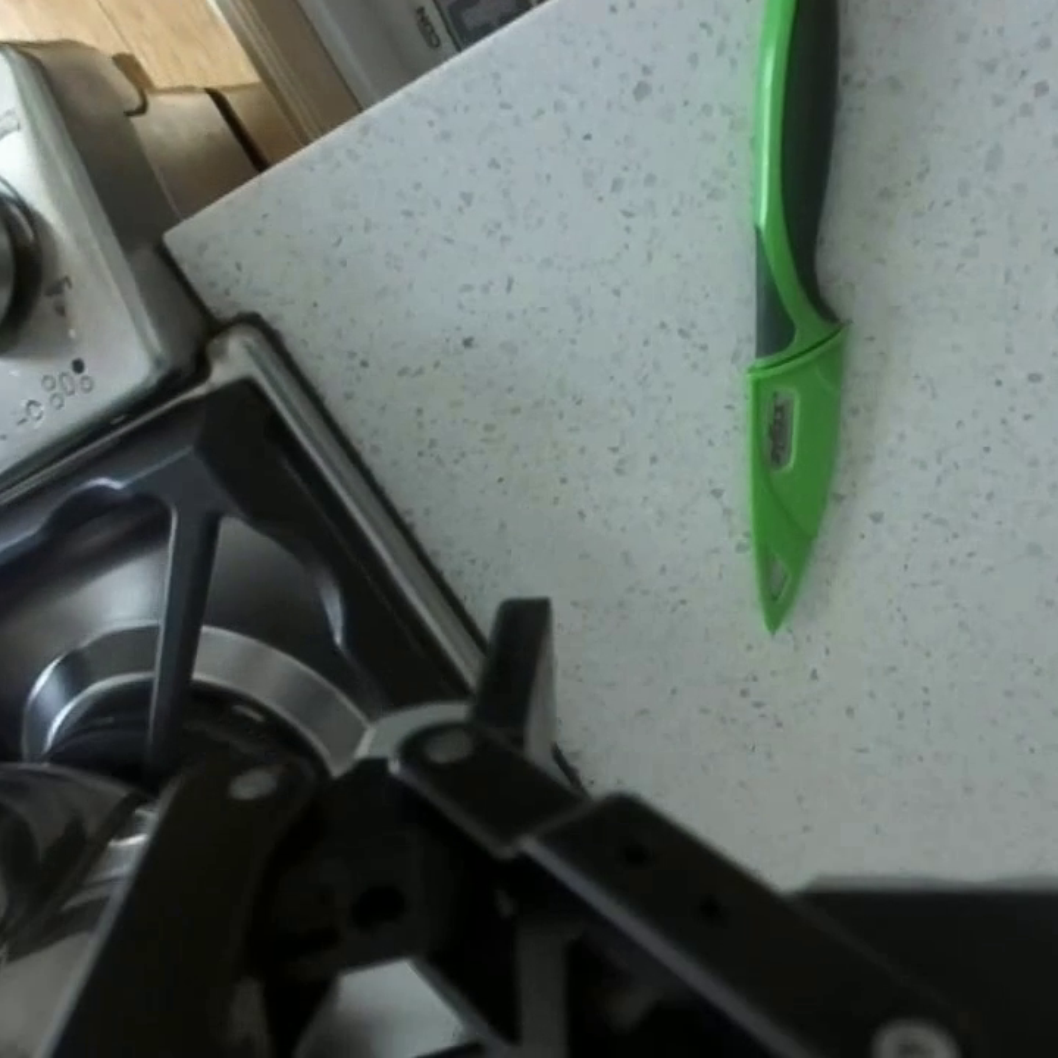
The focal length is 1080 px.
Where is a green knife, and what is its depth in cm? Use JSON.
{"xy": [803, 146], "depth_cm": 28.9}
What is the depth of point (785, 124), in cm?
28.4
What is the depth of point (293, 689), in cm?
41.4
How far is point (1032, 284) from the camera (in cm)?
30.6
